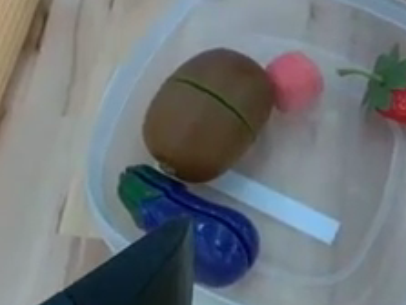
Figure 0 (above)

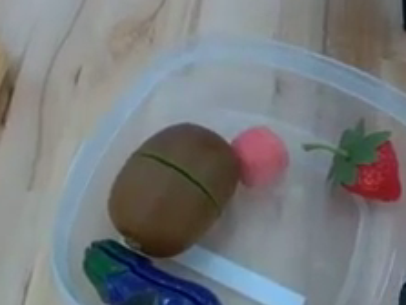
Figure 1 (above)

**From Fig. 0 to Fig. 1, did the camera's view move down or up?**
up

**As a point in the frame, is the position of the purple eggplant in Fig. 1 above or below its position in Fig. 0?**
below

